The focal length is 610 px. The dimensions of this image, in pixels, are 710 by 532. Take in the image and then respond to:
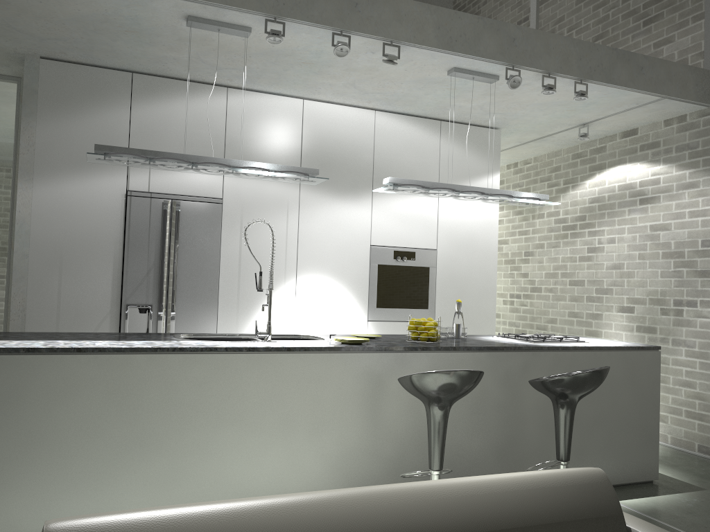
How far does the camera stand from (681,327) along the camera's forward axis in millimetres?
5455

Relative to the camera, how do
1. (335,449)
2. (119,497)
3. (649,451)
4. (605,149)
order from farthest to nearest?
(605,149) → (649,451) → (335,449) → (119,497)

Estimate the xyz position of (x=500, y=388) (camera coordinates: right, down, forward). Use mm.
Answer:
(933, 783, 3933)

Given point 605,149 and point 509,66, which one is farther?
point 605,149

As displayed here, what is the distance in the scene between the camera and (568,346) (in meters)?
4.14

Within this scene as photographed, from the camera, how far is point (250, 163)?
401 centimetres

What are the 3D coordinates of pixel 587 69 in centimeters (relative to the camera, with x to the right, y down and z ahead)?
(180, -152, 477)

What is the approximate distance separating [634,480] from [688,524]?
724 mm

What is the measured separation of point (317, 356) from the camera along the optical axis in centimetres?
348

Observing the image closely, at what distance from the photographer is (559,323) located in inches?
272

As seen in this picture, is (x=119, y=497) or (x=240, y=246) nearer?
(x=119, y=497)

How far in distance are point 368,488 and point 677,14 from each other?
564 cm

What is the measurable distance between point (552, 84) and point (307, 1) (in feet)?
6.42

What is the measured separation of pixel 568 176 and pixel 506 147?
761mm

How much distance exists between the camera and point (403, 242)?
5813 millimetres

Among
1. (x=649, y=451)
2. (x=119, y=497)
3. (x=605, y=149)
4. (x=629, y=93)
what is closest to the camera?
(x=119, y=497)

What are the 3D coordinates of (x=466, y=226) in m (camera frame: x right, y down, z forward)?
(1.10, -0.39, 6.08)

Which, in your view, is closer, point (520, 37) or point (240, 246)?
point (520, 37)

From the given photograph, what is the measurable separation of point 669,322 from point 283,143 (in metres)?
3.82

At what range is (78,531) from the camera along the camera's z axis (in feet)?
5.00

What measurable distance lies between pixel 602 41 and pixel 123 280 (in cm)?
536

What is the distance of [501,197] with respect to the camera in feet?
15.2

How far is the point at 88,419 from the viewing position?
9.92ft
